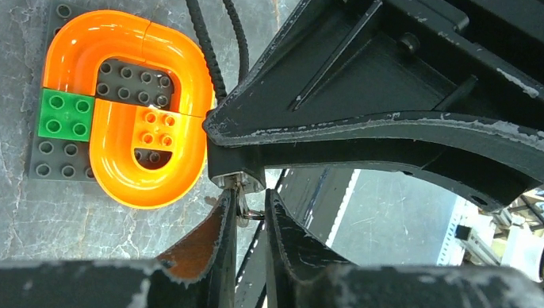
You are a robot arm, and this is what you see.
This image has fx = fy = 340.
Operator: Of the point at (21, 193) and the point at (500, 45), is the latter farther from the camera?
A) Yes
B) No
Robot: B) No
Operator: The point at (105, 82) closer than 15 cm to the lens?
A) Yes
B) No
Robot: B) No
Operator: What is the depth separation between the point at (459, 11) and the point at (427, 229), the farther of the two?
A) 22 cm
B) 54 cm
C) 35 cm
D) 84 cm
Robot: B) 54 cm
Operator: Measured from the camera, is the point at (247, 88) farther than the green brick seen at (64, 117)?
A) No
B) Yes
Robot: A) No
